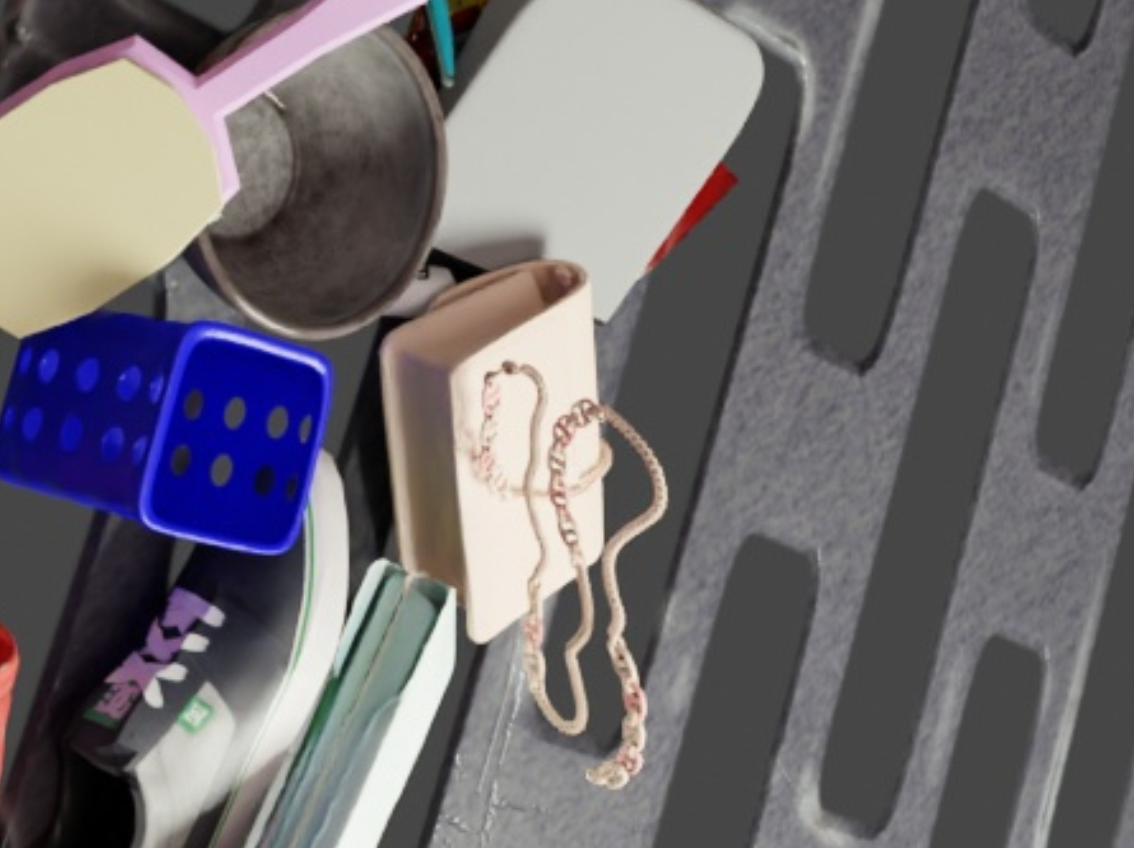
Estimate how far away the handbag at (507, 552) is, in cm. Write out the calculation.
Endpoints: (443, 293), (637, 776)
Actual size ~ 24.0 cm
Size in the image = sqrt((637 - 443)**2 + (776 - 293)**2) = 521 px
Focal length ~ 2340 px
Depth = focal length * actual size / size in the image = 2340 * 24.0 / 521 = 107.8 cm
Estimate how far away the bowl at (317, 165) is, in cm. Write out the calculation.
Endpoints: (345, 44), (343, 338)
Actual size ~ 13.0 cm
Size in the image = sqrt((345 - 343)**2 + (338 - 44)**2) = 294 px
Depth = focal length * actual size / size in the image = 2340 * 13.0 / 294 = 103.5 cm
